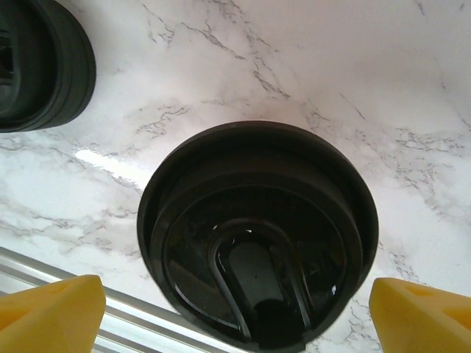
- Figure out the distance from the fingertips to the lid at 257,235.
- 1.9 cm
